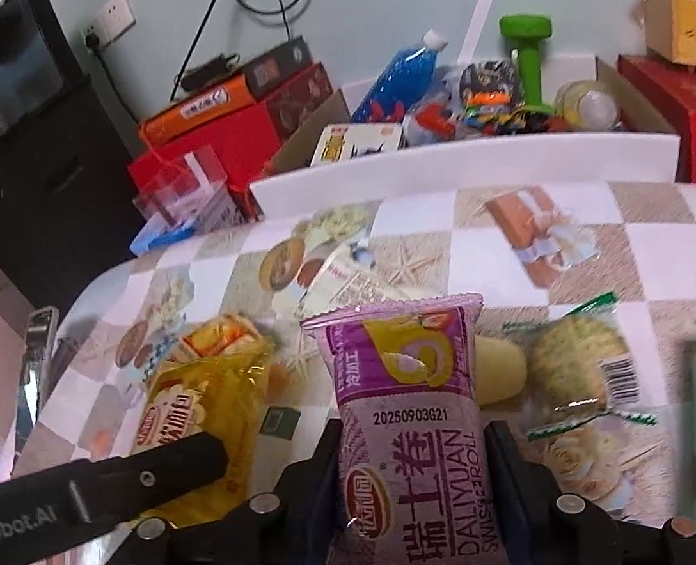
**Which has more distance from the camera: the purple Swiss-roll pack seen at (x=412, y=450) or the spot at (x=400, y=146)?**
The spot at (x=400, y=146).

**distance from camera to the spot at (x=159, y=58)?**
~24.3 in.

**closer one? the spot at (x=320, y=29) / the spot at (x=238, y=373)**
The spot at (x=238, y=373).

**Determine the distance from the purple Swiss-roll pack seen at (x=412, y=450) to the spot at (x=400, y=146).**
~15.9 in.

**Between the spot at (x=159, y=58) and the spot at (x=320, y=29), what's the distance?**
~13.2 in.

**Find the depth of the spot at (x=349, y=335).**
~4.6 in.

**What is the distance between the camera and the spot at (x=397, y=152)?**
~12.9 in.

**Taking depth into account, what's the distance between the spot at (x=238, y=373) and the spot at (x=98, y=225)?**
~22.3 in.

